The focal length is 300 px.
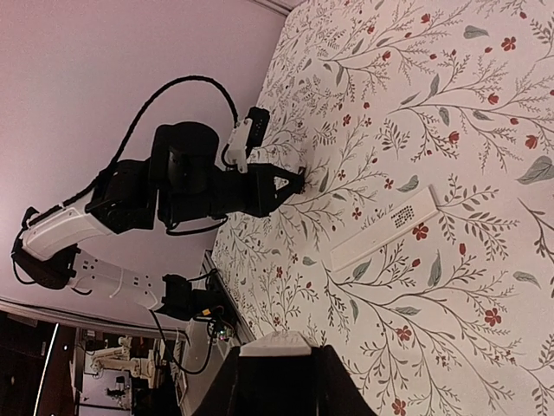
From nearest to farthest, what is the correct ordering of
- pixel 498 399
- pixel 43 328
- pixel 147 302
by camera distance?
pixel 498 399
pixel 147 302
pixel 43 328

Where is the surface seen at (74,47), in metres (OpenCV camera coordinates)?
(-0.505, -0.394, 0.536)

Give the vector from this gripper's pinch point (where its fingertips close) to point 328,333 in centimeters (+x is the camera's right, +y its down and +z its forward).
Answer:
(5.8, 9.8, 23.6)

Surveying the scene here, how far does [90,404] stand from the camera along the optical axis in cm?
267.5

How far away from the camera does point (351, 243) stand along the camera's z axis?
333 mm

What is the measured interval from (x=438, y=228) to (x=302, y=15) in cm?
60.1

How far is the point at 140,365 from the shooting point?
1.21m

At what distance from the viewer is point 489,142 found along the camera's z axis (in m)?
0.20

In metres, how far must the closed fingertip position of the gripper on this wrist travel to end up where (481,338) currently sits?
0.18

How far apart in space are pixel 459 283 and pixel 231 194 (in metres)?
0.27

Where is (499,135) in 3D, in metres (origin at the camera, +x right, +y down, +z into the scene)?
(0.183, -0.059, 0.194)

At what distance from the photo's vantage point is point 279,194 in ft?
1.35

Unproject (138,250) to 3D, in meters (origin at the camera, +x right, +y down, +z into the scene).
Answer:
(-0.385, 0.119, 0.750)

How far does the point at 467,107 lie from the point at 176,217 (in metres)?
0.33

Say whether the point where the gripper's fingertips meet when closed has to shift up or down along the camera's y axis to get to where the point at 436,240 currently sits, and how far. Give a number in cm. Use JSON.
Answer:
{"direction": "up", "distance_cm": 2.3}

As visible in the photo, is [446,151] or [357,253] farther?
[357,253]

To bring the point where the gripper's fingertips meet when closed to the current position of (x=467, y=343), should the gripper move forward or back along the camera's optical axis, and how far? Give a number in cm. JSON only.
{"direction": "forward", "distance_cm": 9.0}

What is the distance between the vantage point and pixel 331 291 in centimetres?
34.1

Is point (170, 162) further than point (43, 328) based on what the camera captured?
No

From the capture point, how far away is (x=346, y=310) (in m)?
0.31

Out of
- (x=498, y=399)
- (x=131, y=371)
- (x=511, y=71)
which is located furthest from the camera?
(x=131, y=371)

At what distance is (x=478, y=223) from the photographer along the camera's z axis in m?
0.20

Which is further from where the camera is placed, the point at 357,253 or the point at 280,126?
the point at 280,126

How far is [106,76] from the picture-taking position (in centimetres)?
59.5

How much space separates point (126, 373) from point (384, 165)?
14.303 ft

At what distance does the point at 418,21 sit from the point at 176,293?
0.62m

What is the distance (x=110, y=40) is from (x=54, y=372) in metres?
4.79
